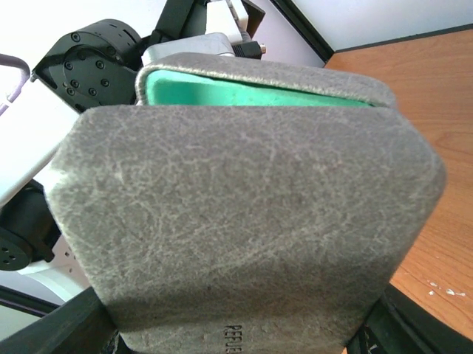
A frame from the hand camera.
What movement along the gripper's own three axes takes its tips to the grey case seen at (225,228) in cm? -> Left: 0.3 centimetres; up: 4.0 centimetres; back: 2.8 centimetres.
